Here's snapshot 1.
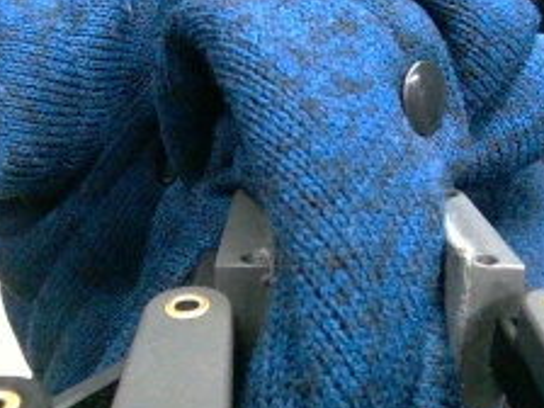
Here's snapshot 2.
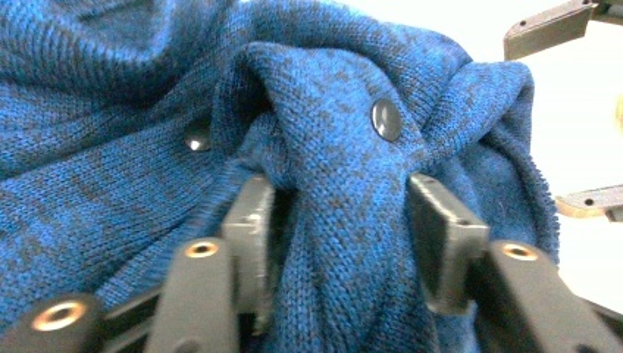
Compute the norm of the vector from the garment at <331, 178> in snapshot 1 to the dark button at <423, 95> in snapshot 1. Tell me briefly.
Just about 0.023 m.
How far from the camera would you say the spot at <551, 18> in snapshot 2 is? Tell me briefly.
About 0.171 m.
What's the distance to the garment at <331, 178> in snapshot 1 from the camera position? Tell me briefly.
The depth is 0.074 m.
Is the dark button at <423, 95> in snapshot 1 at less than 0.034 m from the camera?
No.
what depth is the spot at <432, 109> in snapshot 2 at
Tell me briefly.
0.105 m from the camera.
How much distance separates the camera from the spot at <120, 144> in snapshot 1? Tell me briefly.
Roughly 0.115 m.
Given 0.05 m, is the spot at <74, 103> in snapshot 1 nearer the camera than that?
No.
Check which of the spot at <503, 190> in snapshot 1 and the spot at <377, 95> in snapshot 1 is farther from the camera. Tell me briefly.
The spot at <503, 190> in snapshot 1.
